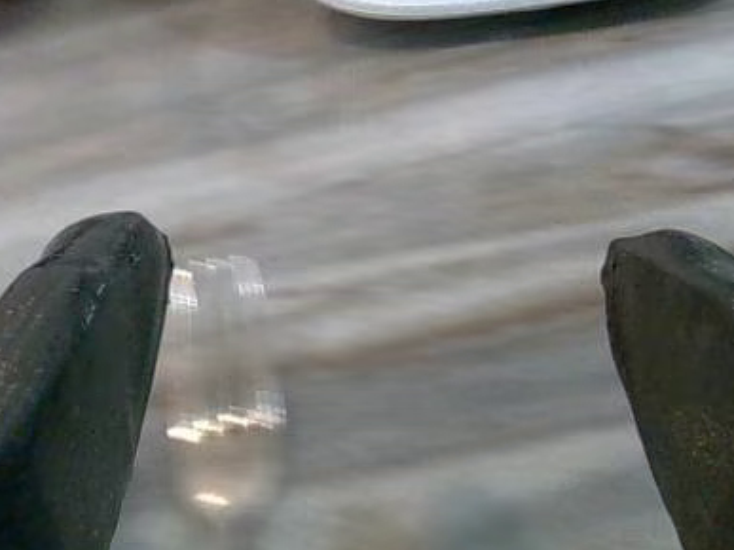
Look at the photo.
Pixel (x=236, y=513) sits 176 millimetres from the camera.
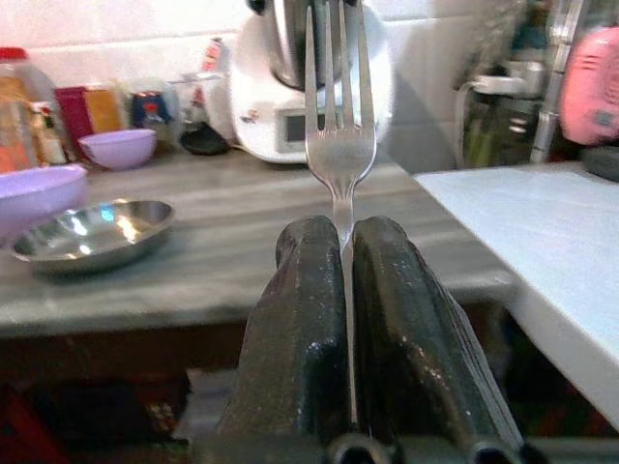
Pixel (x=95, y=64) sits 910 millimetres from the camera.
